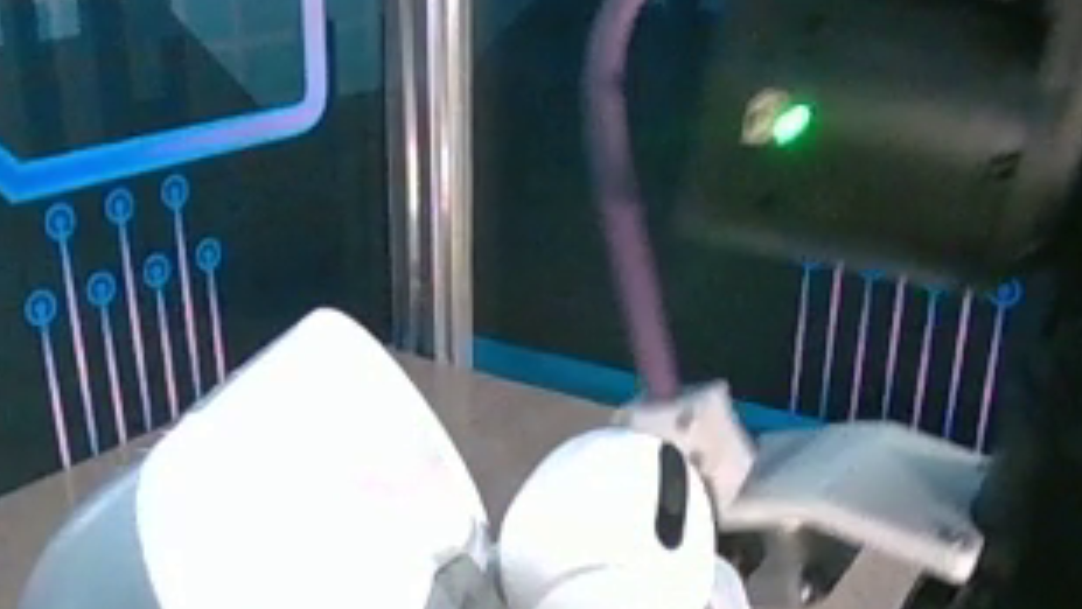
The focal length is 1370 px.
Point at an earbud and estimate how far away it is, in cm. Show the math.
Position in the image: (614, 526)
Edge pixels: (498, 556), (716, 556)
Span in pixels = 716 - 498 = 218 px
Real span ≈ 1.5 cm
Distance from the camera = focal length * real span / span in pixels = 1370 * 1.5 / 218 = 9.4 cm
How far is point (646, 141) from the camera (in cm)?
79.2
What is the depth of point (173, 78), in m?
0.700
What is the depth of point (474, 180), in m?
0.865
